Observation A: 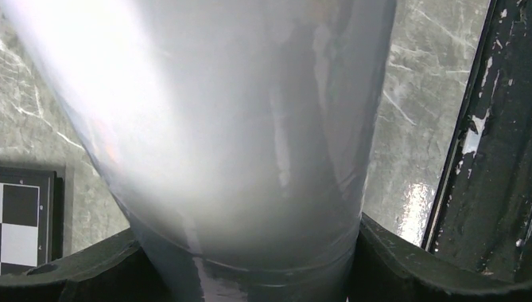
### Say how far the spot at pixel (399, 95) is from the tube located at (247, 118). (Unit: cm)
around 24.7 cm

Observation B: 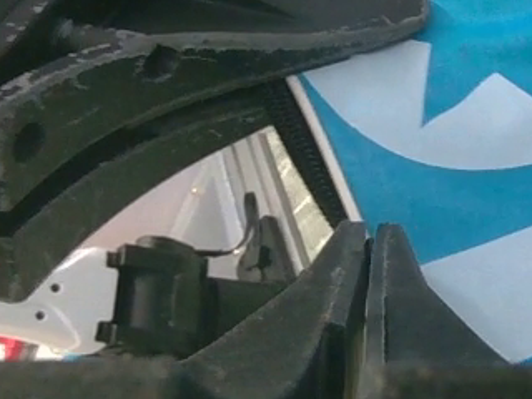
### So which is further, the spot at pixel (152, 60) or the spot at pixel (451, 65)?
the spot at pixel (451, 65)

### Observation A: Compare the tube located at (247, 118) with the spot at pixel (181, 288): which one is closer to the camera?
the tube located at (247, 118)

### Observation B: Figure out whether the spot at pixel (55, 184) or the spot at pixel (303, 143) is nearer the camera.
the spot at pixel (55, 184)

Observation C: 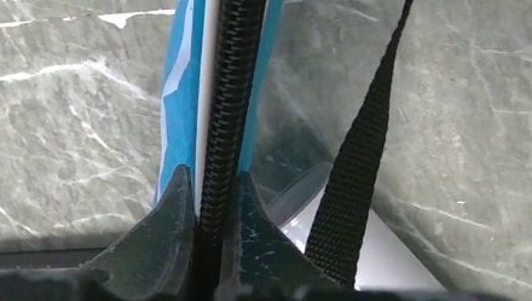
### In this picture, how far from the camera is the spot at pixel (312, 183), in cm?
around 30.8 cm

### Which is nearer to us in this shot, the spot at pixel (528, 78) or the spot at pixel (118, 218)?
the spot at pixel (528, 78)

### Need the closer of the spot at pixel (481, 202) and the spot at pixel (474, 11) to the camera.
the spot at pixel (474, 11)

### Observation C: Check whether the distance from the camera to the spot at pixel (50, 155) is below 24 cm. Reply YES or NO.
NO

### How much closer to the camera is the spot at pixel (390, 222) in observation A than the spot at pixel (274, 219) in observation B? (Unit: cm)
36.7 cm

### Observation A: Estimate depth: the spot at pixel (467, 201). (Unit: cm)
around 26.2 cm

